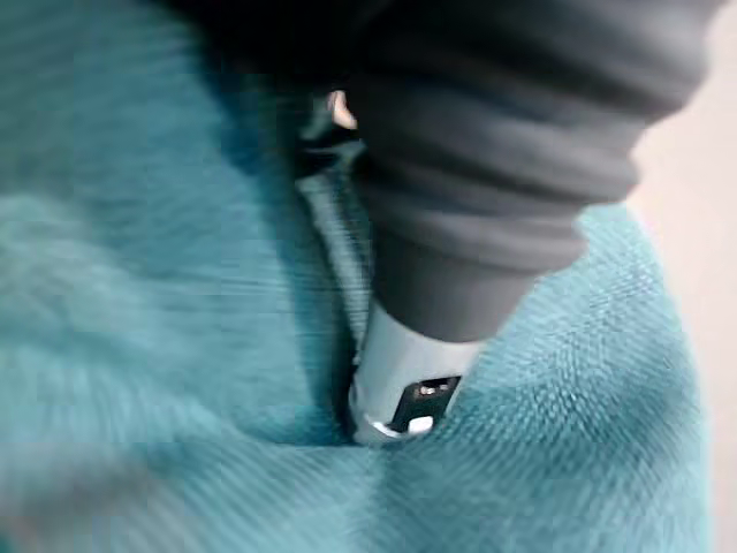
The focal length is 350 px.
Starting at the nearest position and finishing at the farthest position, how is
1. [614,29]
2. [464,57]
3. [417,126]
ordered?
[614,29], [464,57], [417,126]

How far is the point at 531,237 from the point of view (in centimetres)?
9.2

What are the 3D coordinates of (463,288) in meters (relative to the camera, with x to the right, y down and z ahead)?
(0.017, 0.000, 0.070)

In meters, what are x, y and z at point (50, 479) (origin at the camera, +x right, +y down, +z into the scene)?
(-0.061, 0.036, 0.064)

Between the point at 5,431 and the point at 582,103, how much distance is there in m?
0.12

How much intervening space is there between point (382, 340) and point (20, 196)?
0.320 ft

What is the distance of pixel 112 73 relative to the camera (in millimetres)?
100

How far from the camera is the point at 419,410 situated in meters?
0.08

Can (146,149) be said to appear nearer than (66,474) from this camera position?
No

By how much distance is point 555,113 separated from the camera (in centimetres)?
8.1

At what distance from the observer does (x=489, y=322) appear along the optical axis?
3.29 inches

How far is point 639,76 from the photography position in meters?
0.06

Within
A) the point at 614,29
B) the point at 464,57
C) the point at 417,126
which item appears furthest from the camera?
the point at 417,126

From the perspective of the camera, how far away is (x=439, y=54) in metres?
0.07

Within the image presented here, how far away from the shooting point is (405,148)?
0.08m

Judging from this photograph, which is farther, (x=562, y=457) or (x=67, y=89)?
(x=67, y=89)

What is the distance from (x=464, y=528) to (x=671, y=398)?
2.52 inches

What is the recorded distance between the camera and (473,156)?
74 mm

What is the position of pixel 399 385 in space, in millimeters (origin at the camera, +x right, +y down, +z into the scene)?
(5, 23, 81)

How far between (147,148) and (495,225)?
9.6 cm

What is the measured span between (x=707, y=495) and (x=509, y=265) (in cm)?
7.4

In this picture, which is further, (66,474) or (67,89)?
(67,89)

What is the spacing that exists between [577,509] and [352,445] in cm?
5.1
